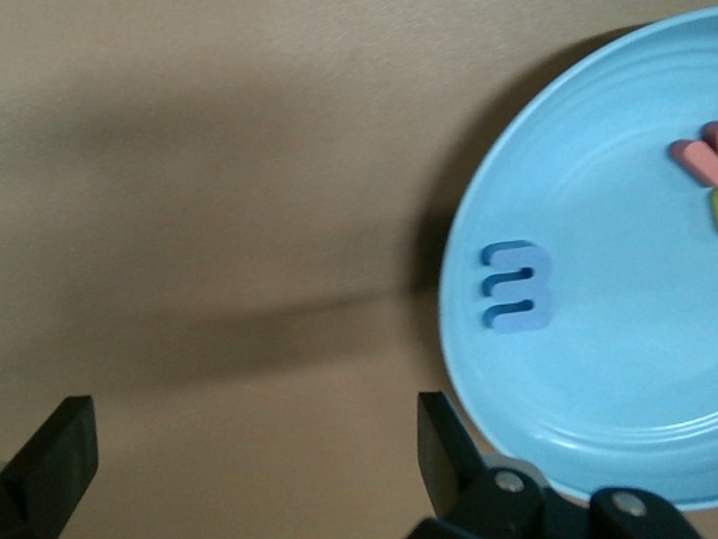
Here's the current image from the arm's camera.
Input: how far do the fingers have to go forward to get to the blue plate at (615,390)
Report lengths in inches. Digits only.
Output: 2.4
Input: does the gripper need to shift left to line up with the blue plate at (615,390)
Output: Nope.
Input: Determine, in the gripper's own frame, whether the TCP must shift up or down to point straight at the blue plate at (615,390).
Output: down
